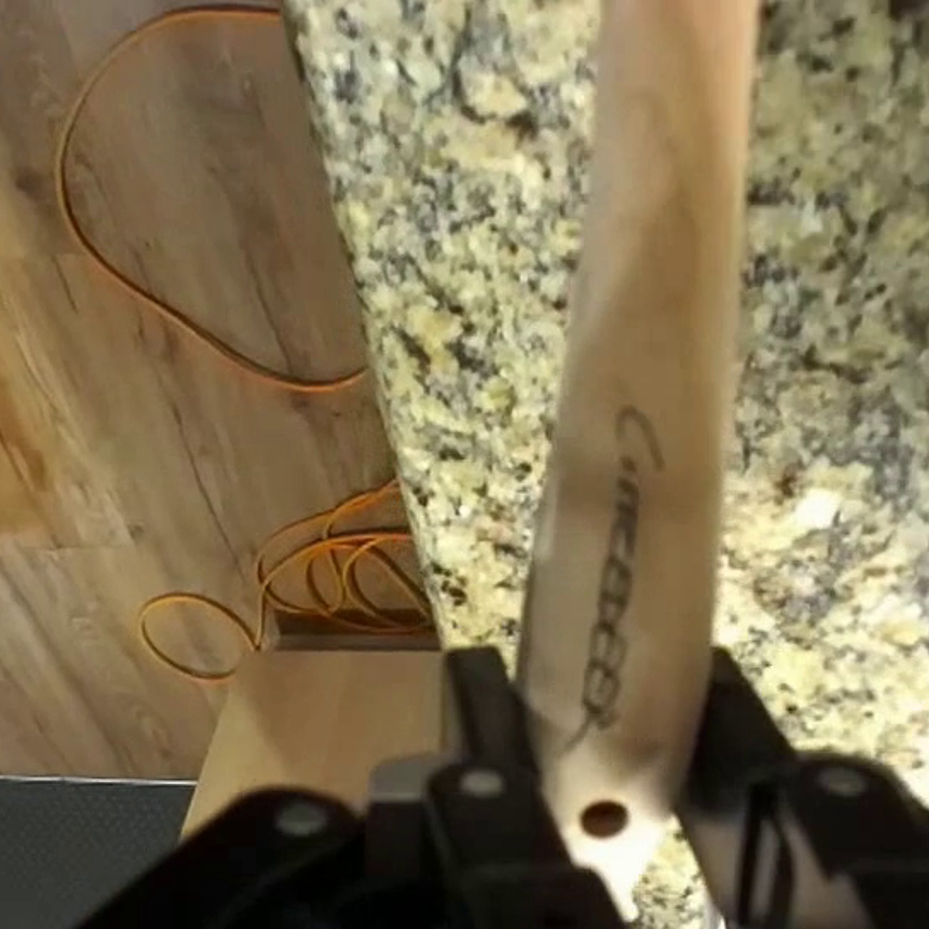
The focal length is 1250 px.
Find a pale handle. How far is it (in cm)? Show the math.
Pixel: (646, 410)
Edges: (552, 440), (725, 462)
Apparent size = √((725 − 552)² + (462 − 440)²) = 174 px
Physical size ≈ 2.0 cm
Depth = focal length × physical size ÷ apparent size = 1250 × 2.0 ÷ 174 = 14.4 cm
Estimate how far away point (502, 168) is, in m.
0.33
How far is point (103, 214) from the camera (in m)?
1.40
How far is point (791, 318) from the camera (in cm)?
34.8
